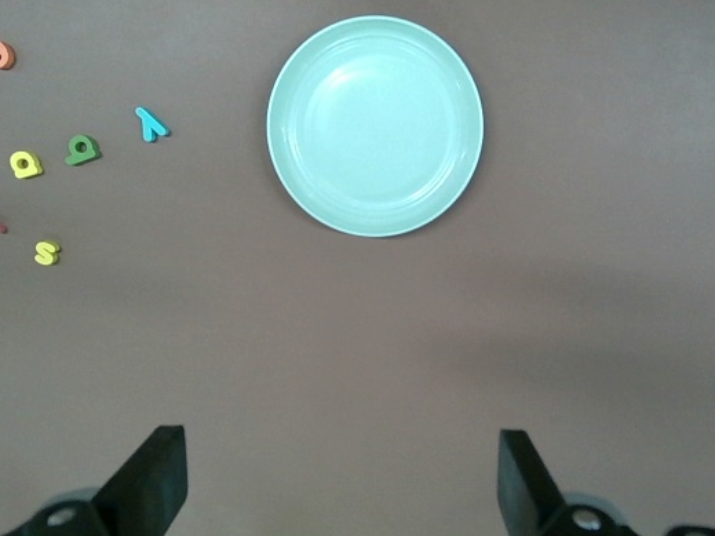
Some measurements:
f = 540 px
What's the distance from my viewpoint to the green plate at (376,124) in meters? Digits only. 0.502
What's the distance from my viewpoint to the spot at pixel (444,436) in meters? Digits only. 0.591
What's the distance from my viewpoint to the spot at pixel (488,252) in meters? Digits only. 0.532
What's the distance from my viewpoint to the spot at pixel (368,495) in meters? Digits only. 0.619
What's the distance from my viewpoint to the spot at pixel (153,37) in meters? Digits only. 0.503
